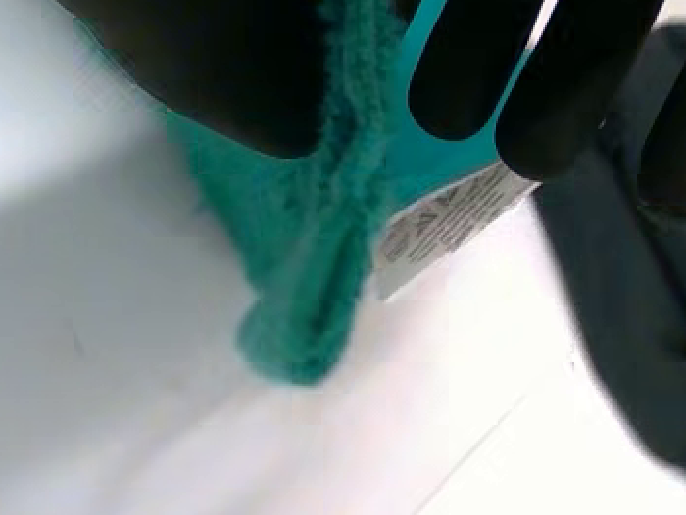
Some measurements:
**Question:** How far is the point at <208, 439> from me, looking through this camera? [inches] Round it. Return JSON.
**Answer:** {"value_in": 10}

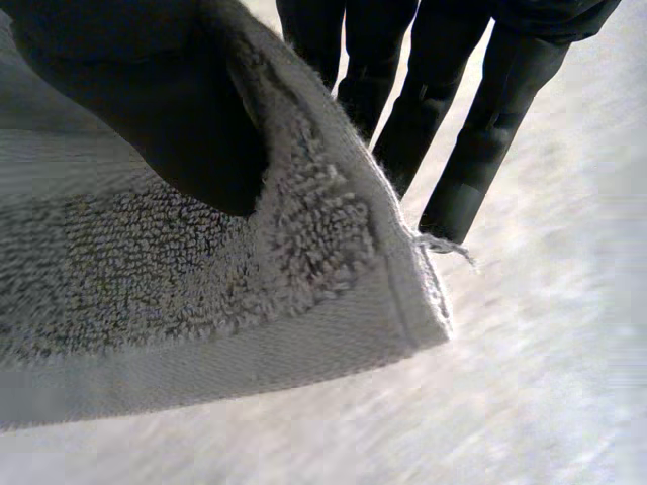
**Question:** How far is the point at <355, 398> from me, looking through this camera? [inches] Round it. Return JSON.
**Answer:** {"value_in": 25}

